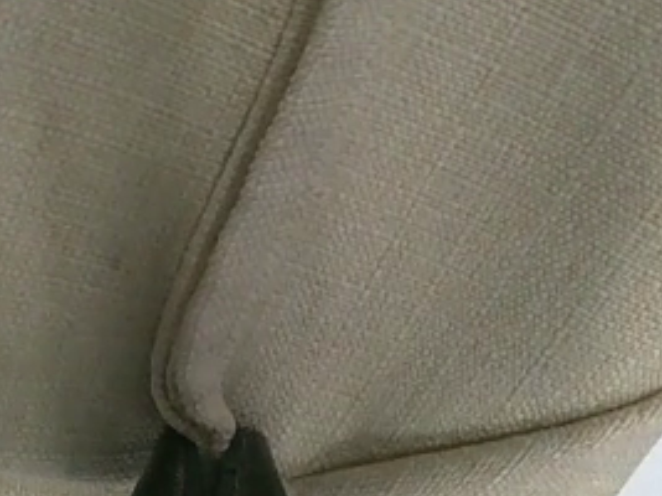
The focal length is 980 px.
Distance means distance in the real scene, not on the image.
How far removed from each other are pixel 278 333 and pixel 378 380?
16mm

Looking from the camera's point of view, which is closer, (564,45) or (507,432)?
(564,45)

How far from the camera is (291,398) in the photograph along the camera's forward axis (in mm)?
134

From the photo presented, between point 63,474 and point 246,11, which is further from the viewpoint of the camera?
point 63,474

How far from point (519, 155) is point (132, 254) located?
0.050 meters

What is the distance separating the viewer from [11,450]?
0.132 meters

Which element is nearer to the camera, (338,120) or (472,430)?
(338,120)

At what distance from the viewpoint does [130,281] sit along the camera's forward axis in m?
0.123

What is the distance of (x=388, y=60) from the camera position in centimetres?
11.7

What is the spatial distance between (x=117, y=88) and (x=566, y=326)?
67 millimetres

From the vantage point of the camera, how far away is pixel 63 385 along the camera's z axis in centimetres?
12.8

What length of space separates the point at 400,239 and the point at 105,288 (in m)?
0.038

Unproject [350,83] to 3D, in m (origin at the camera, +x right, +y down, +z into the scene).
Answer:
(0.002, -0.019, 0.118)

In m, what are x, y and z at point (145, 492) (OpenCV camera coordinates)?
(-0.022, 0.029, 0.114)

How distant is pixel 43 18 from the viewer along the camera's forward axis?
10.9cm

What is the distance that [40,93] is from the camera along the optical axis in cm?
11.2

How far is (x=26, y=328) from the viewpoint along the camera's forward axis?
123 mm

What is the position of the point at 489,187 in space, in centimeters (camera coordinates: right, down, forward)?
(2.0, -0.7, 12.6)

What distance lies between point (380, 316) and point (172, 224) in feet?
0.100

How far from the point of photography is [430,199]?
0.411 feet
